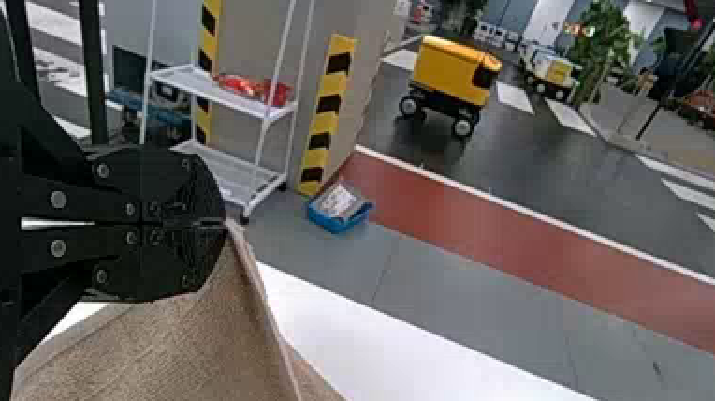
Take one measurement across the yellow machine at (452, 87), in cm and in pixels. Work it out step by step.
Real size ≈ 68.8 cm
Edges: (414, 73), (486, 100)
Size in the image = √((486 - 414)² + (100 - 73)²) = 77 px
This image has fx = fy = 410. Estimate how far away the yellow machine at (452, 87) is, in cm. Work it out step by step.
Distance from the camera = focal length × real size / size in the image = 410 × 68.8 / 77 = 366.3 cm
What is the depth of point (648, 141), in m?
6.088
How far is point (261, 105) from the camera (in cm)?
168.4
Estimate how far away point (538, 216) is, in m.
2.768
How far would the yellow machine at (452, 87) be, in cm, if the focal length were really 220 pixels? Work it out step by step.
Distance from the camera = focal length × real size / size in the image = 220 × 68.8 / 77 = 196.6 cm
